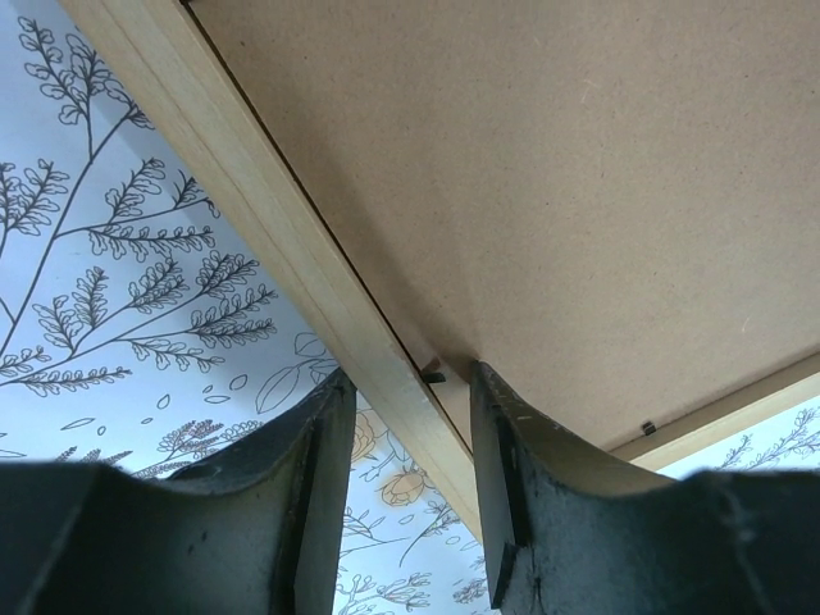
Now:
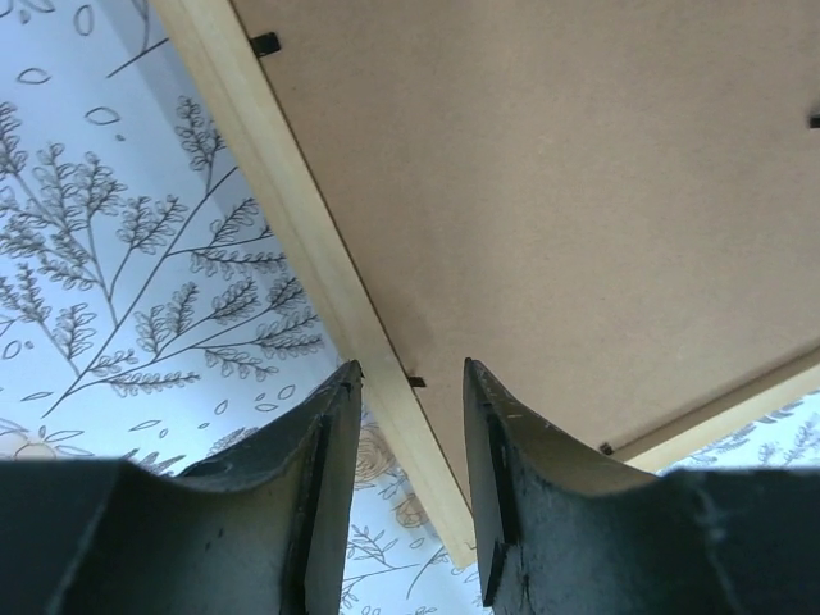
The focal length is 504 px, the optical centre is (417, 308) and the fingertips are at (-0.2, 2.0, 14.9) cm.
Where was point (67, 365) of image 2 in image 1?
out of view
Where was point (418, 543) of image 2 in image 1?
[407, 520]
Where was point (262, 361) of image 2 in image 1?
[203, 351]
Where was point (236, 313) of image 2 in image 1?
[161, 299]
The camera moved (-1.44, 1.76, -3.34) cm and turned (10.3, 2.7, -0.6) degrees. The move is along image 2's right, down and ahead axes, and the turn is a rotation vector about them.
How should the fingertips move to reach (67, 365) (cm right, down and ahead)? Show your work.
In image 1: out of view, so can't triangulate
Depth ≈ 14.6 cm
Right of the camera ≈ -10.3 cm
Down from the camera ≈ 1.7 cm
From the fingertips = (right, down, depth) - fingertips = (-10.3, 1.7, 14.6) - (-0.2, 2.0, 14.9) = (-10.1, -0.3, -0.3) cm
Between the fingers? no
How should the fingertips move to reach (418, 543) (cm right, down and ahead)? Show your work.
In image 1: (407, 520)
Lens distortion: small
Without the rotation = (407, 520) rotated by (-10.3, -2.7, 0.6) degrees = (378, 637)
Disparity in y = 637 - 543 = 94 px
Pixels from centre = 637 - 308 = 329 px
Depth = (focal length × move down - pixels from centre × move ahead) / disparity = (504 × 1.76 - 329 × (-3.34)) / 94 = (887.04 - (-1098.86)) / 94 = 1985.9 / 94 = 21.1 cm
Right of the camera = (x - centre x) × depth / focal length = (418 - 417) × 21.1 / 504 = 0.0 cm
Down from the camera = (y - centre y) × depth / focal length = (543 - 308) × 21.1 / 504 = 9.8 cm
From the fingertips = (right, down, depth) - fingertips = (0.0, 9.8, 21.1) - (-0.2, 2.0, 14.9) = (0.2, 7.8, 6.2) cm
Between the fingers? no
